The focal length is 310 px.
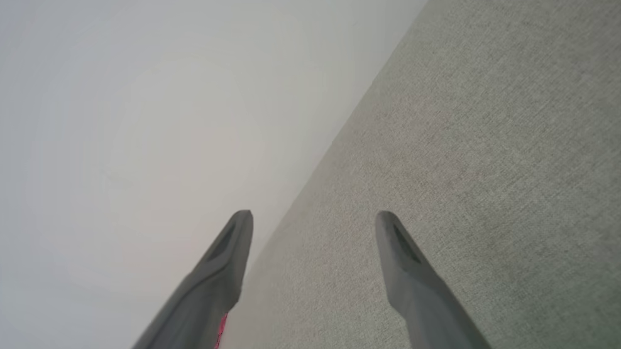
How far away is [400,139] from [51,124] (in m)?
0.671

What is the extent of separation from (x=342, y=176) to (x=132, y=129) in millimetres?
478

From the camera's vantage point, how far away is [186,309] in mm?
70

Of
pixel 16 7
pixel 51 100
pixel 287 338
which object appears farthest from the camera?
pixel 51 100

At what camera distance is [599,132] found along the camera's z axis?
12.7cm

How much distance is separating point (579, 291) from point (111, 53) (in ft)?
2.125

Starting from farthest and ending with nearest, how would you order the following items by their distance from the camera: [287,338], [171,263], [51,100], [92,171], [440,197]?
[171,263]
[92,171]
[51,100]
[287,338]
[440,197]

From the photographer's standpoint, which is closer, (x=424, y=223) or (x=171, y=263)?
(x=424, y=223)

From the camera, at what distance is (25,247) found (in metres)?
0.770

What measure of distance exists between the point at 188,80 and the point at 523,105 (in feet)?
1.731

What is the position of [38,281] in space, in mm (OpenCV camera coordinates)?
(-742, 293, 839)

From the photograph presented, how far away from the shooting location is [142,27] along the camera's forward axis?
0.499m

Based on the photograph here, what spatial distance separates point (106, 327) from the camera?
3.398ft

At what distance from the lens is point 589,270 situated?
4.58 inches

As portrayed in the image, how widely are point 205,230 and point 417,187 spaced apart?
0.668 metres

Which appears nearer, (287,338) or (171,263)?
(287,338)

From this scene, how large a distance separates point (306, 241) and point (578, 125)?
0.270 meters

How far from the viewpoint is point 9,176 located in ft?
2.152

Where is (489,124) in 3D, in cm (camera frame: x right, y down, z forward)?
(10.4, -2.9, 18.0)

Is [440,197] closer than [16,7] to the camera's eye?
Yes

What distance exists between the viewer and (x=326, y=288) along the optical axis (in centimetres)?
27.8

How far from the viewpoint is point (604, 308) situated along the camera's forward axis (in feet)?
0.358

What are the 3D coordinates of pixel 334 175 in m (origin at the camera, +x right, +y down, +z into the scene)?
(0.027, 0.001, 0.356)
